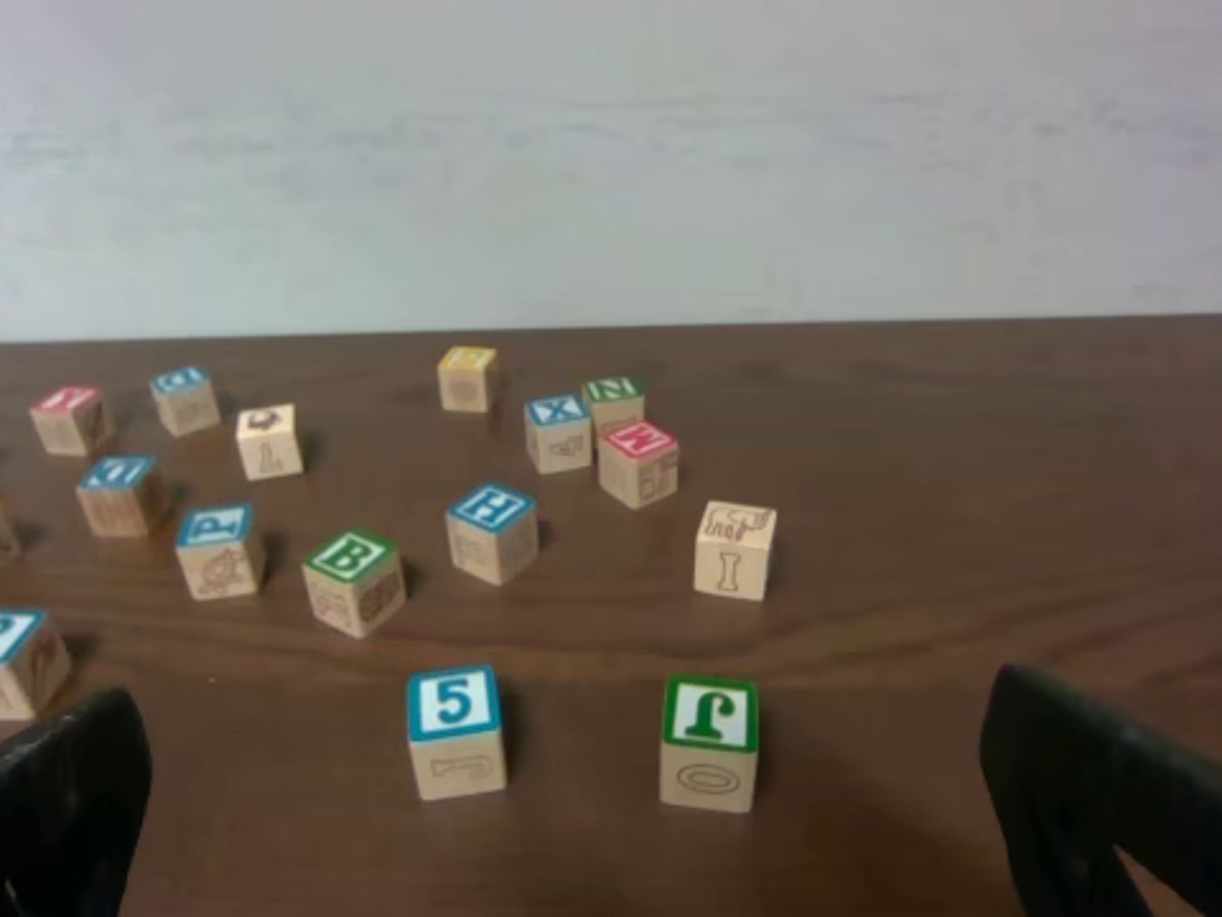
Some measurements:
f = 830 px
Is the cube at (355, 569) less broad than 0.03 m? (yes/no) no
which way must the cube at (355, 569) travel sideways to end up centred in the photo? right
